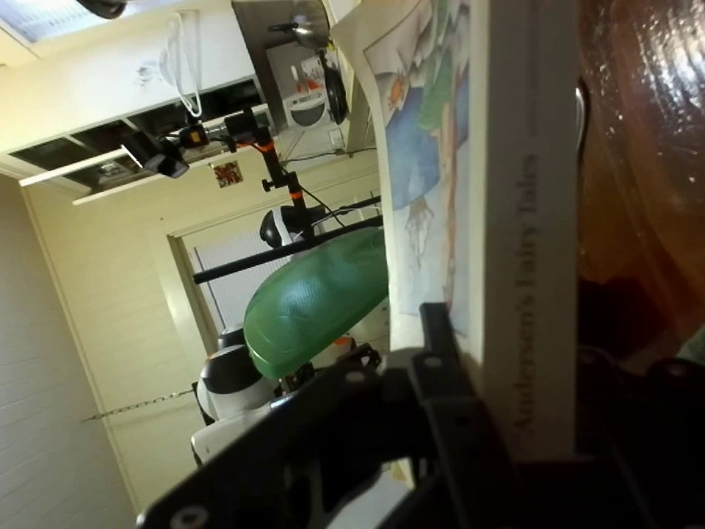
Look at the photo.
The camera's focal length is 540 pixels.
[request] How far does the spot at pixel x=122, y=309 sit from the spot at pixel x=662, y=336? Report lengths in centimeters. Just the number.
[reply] 303.3
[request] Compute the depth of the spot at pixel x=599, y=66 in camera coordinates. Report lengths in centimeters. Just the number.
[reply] 27.9
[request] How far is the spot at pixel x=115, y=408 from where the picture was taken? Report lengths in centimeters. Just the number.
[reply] 299.7
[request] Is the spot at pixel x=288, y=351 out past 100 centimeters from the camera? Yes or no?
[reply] No.
